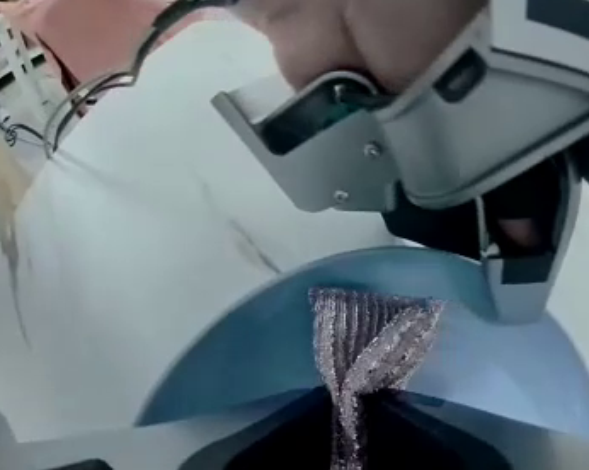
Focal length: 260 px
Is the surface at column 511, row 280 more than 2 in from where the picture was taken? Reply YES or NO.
YES.
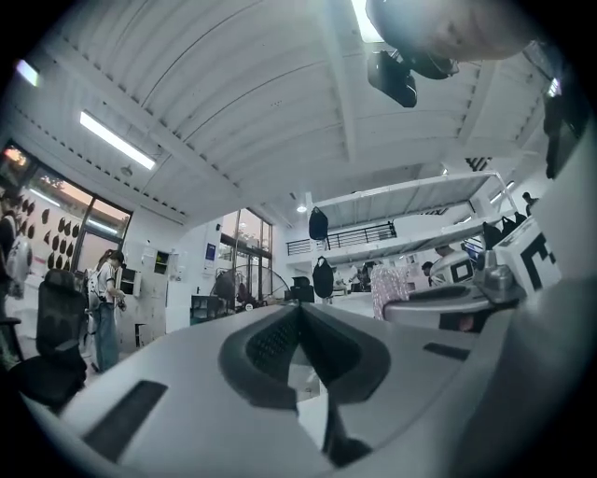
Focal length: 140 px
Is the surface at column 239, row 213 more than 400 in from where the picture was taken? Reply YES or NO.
NO.
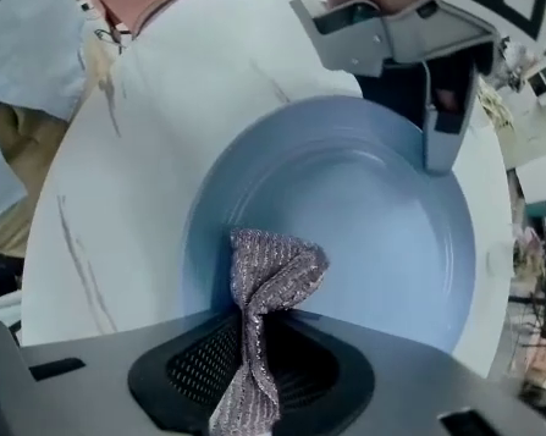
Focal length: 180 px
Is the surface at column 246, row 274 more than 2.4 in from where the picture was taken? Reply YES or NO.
YES.
